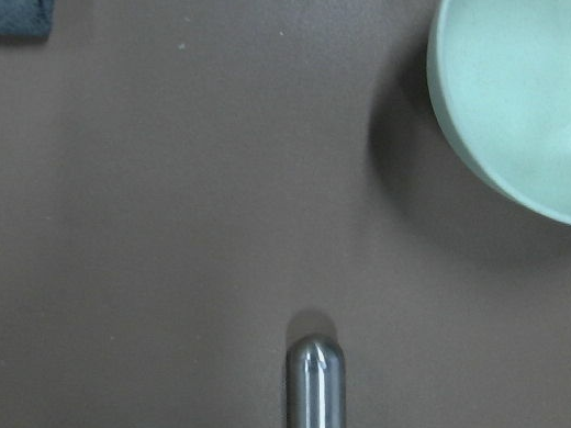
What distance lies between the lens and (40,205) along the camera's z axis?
0.231m

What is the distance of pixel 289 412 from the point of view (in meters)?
0.235

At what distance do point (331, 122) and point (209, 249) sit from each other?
83 mm

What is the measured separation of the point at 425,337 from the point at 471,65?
12.9cm

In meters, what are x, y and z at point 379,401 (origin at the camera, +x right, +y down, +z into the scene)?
(0.045, 0.090, 0.248)

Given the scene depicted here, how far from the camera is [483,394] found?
253 mm

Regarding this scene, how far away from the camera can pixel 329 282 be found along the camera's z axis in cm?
24.4

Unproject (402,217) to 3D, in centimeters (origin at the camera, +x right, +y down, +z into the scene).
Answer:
(5.6, 0.2, 24.5)

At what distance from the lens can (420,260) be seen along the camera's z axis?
24.7 cm

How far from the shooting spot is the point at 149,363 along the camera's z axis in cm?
23.9

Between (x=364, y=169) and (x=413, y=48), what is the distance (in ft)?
0.203

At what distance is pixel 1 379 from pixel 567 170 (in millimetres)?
279

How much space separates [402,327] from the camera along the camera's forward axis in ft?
0.813

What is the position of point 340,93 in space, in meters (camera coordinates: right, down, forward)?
(0.026, -0.057, 0.240)

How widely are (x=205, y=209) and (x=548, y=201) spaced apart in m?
0.148

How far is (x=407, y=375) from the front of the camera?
0.249 meters

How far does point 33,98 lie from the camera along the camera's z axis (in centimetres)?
22.9

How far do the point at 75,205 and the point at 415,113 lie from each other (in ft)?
0.545
